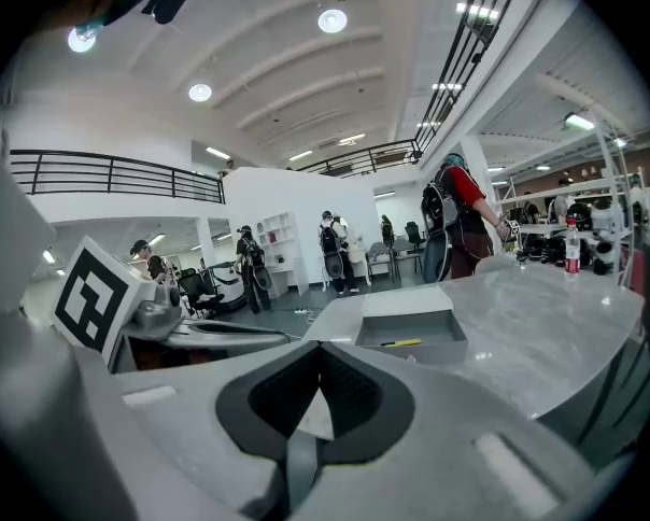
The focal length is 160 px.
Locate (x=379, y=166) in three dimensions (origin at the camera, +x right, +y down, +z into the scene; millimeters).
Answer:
(1744, -3023, 4657)

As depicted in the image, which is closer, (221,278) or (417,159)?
(221,278)

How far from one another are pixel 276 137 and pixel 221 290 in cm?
652.9

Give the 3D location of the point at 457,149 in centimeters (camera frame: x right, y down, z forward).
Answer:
(257.7, -216.5, 226.3)

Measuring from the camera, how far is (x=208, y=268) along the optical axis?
2992 millimetres

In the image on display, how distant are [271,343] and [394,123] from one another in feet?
24.536

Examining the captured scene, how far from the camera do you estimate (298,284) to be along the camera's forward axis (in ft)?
11.267

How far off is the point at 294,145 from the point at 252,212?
503.0 centimetres

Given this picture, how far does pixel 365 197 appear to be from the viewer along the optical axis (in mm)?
3310

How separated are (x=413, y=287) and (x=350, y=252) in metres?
2.487

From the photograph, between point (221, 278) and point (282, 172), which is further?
point (282, 172)

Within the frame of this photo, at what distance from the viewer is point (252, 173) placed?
3.769 m

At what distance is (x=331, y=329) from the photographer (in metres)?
0.522

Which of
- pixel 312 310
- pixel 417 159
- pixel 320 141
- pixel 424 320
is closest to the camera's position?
pixel 424 320

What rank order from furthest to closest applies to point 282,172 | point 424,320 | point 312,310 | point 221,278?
point 282,172 → point 221,278 → point 312,310 → point 424,320

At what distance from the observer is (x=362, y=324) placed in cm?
40.8

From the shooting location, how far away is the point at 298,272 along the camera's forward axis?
3534 millimetres

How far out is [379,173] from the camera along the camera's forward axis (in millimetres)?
4394

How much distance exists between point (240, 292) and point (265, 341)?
3762mm

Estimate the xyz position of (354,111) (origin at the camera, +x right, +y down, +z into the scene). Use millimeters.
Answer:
(1170, -5849, 5011)

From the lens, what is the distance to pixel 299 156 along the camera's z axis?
6997mm

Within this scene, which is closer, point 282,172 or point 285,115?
point 282,172

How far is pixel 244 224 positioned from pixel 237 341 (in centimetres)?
455.7
